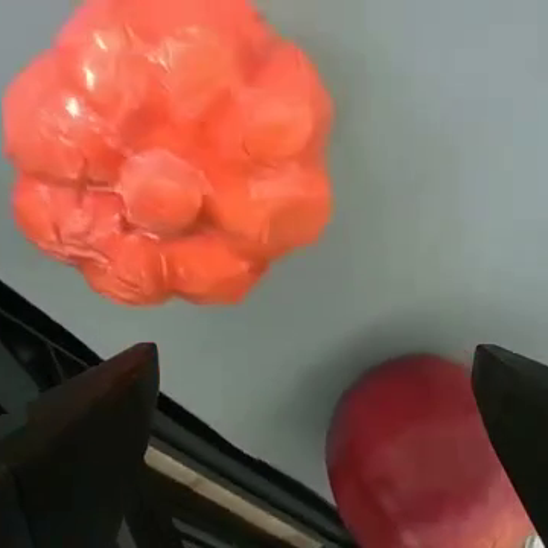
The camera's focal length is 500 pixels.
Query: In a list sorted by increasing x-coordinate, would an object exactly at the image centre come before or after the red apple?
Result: before
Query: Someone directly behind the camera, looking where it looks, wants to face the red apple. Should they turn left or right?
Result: right
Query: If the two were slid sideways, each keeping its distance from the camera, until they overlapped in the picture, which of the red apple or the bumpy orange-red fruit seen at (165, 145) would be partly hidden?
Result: the red apple
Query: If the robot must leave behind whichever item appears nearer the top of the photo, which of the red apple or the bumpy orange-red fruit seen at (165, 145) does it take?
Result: the red apple
